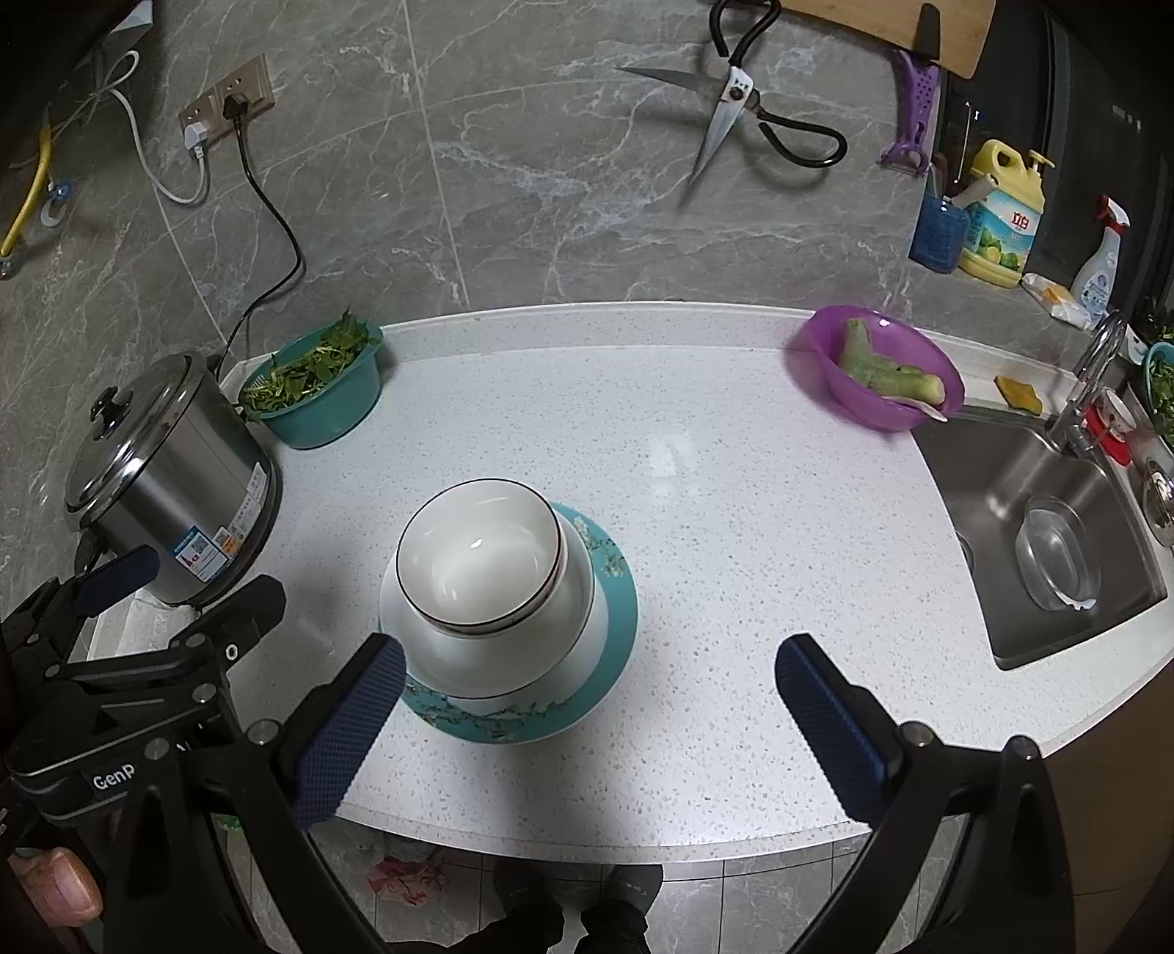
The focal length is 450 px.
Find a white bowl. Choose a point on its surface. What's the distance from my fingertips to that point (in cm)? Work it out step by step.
Where the fingertips would meet: at (592, 632), depth ≈ 12.9 cm
White bowl: at (478, 558), depth ≈ 30.7 cm
Ahead = object depth − fingertip depth = 30.7 − 12.9 = 17.8 cm
Right of the fingertips ≈ -7.7 cm
Down from the fingertips ≈ -0.2 cm
Total distance = √(ahead² + right² + down²) = √(17.8² + (-7.7)² + (-0.2)²) = 19.4 cm
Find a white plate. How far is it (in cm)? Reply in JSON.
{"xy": [499, 664], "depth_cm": 25.4}
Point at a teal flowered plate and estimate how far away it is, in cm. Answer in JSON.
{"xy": [507, 726], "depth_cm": 27.0}
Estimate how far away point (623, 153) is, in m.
0.35
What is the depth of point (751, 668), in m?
0.31
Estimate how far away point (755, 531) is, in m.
0.38
